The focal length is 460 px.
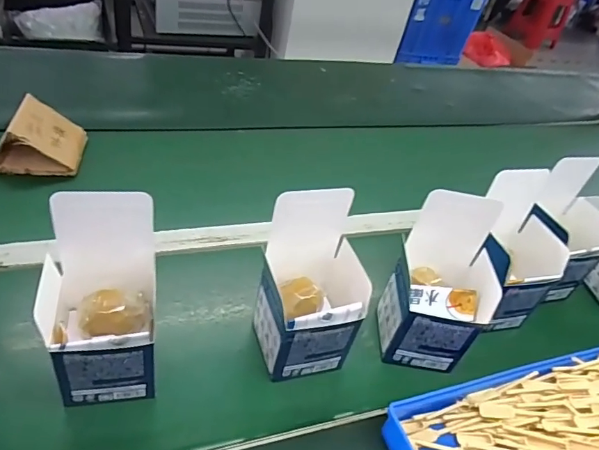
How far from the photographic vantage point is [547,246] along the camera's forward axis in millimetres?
551

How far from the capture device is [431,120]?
1.038 metres

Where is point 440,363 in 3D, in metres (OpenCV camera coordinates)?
(0.154, 0.151, 0.508)

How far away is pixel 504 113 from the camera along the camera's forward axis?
3.641ft

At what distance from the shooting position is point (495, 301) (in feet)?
1.518

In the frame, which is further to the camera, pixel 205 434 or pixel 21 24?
pixel 21 24

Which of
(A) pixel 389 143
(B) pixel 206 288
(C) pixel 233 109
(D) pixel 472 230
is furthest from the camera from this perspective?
(A) pixel 389 143

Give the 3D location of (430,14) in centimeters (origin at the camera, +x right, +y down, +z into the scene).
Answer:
(62.7, -101.3, 222.3)

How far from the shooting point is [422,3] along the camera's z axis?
2157mm

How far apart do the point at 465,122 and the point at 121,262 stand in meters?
0.900

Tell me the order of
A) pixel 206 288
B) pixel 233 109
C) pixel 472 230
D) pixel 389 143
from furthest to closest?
pixel 389 143, pixel 233 109, pixel 206 288, pixel 472 230

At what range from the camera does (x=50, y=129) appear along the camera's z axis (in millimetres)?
641

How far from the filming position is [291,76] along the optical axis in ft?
3.345

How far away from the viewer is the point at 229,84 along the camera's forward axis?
0.941 meters

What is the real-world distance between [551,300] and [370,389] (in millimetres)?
317

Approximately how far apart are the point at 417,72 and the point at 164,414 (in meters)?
1.051

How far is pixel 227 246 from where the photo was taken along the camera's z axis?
23.74 inches

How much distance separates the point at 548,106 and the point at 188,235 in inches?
39.53

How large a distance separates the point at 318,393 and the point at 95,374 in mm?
221

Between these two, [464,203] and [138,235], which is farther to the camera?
[464,203]

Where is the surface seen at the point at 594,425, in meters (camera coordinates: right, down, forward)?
(0.284, 0.194, 0.454)

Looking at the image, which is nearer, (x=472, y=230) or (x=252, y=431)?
(x=252, y=431)

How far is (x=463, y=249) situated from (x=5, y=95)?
0.843 m
